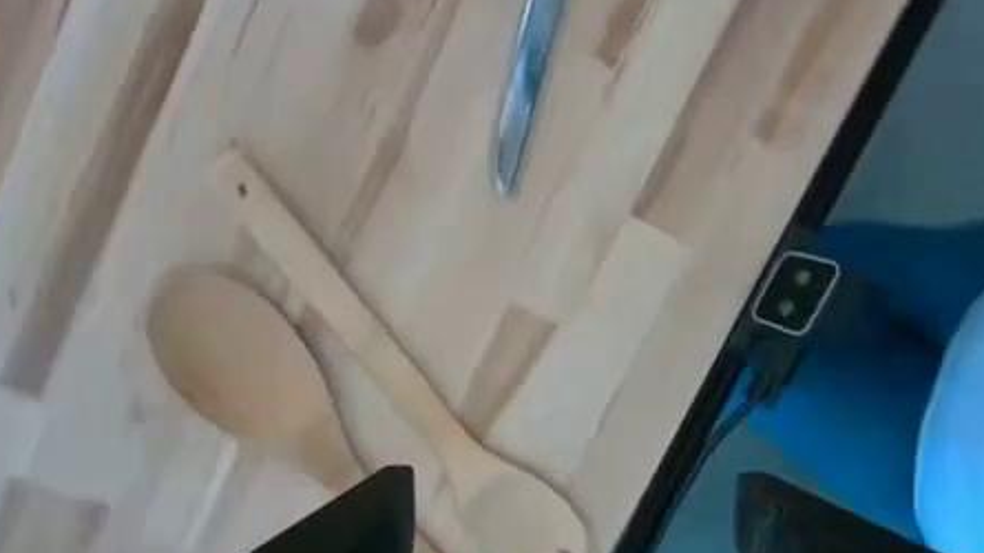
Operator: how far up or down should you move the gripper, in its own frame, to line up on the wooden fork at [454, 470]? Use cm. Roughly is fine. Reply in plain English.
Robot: For the arm to point straight at the wooden fork at [454, 470], its up/down shift in the gripper's own frame is 12 centimeters down.
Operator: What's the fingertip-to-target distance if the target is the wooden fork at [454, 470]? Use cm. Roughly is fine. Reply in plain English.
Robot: The distance from the fingertips to the wooden fork at [454, 470] is 28 centimeters.
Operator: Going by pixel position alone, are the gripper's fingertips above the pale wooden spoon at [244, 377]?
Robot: No.
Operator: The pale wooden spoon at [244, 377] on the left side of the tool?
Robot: Yes
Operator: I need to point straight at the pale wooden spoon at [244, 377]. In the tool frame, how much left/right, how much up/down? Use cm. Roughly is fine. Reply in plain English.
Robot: The alignment correction needed for the pale wooden spoon at [244, 377] in the tool frame is 14 centimeters left and 6 centimeters down.
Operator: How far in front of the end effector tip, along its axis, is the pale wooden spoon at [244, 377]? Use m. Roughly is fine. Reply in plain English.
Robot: To be level with the pale wooden spoon at [244, 377], the gripper must still advance 0.23 meters.
